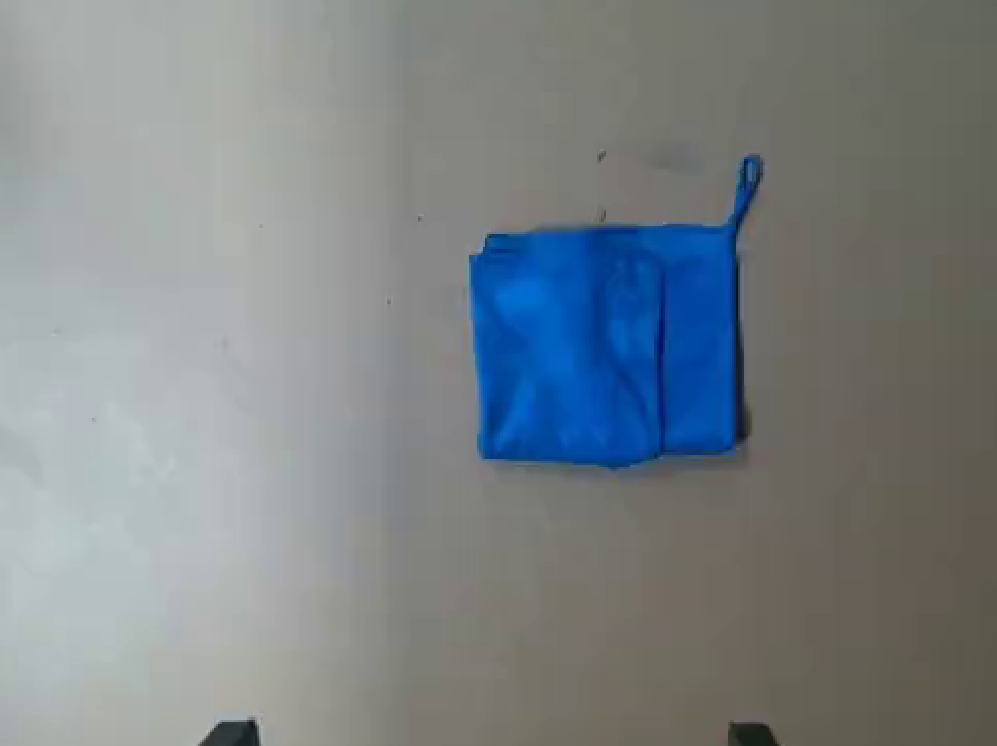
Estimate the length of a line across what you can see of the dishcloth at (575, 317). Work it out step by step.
Real size ≈ 17.0 cm
Edge pixels: (472, 323), (737, 308)
Size in the image = √((737 - 472)² + (323 - 308)²) = 265 px
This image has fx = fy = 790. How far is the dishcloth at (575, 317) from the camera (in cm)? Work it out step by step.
Depth = focal length · real size / size in the image = 790 · 17.0 / 265 = 50.7 cm
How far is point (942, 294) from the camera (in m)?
0.500
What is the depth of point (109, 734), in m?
0.587
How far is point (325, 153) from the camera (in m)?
0.501
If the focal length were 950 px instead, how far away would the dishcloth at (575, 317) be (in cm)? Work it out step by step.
Depth = focal length · real size / size in the image = 950 · 17.0 / 265 = 60.9 cm
